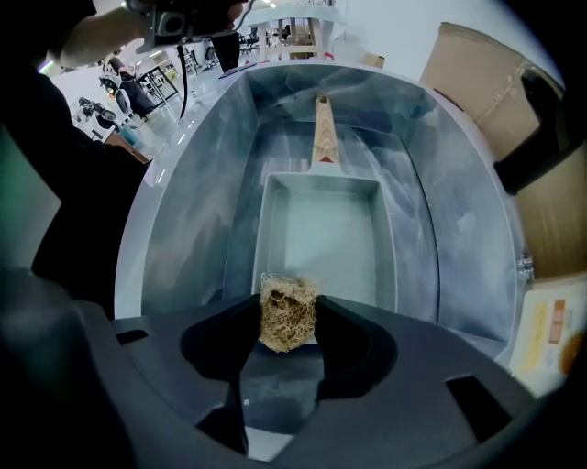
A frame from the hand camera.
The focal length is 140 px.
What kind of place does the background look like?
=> A bright indoor workspace
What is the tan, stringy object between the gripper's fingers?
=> A fibrous scrubber
Compared with pixel <388, 189>, is pixel <181, 187> closer to the camera?
=> yes
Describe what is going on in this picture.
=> A dark gripper holds a tan, fibrous scrubber over a pale rectangular pan with a wooden-looking handle. The pan sits in a grey, basin-like container. Cardboard is visible on the right, and a room with people and equipment can be seen in the background.
Checking: how far is the pan @ <320, 238> from my camera right now? Reply in plain English.
=> From the viewpoint of this photo, the pan @ <320, 238> is 182 mm away.
Give me the depth of the scrubber @ <287, 313>. Reply in plain English.
=> The depth of the scrubber @ <287, 313> is 89 mm.
